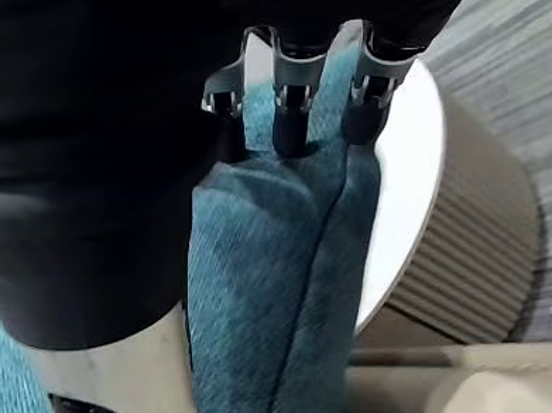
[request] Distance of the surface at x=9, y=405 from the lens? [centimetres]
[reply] 13.0 centimetres
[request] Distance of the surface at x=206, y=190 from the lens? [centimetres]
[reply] 14.4 centimetres
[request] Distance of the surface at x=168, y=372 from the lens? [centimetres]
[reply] 8.0 centimetres
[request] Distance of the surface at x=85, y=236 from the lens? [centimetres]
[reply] 5.9 centimetres
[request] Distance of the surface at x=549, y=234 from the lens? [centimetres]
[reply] 65.3 centimetres
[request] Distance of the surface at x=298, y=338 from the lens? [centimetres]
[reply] 12.5 centimetres
